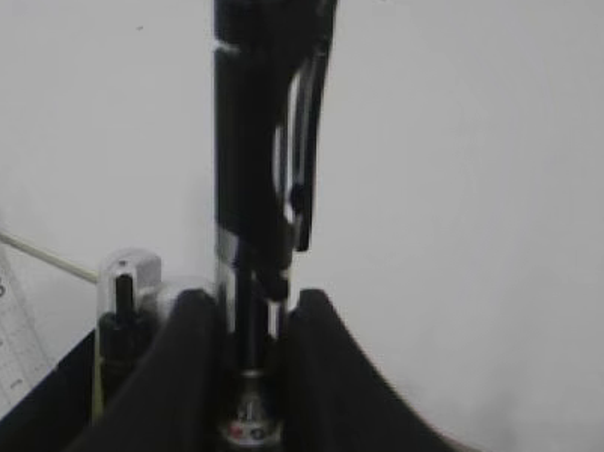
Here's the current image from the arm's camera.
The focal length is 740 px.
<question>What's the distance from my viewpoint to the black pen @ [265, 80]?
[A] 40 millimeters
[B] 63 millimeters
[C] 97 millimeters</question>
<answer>[C]</answer>
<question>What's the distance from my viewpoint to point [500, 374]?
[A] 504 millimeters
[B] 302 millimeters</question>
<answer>[B]</answer>
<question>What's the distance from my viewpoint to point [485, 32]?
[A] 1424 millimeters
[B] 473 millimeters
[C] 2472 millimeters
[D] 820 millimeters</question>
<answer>[B]</answer>
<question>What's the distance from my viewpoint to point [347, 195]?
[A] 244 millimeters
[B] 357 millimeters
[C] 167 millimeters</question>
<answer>[B]</answer>
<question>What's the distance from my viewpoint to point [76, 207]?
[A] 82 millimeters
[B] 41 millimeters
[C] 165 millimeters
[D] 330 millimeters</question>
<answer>[D]</answer>
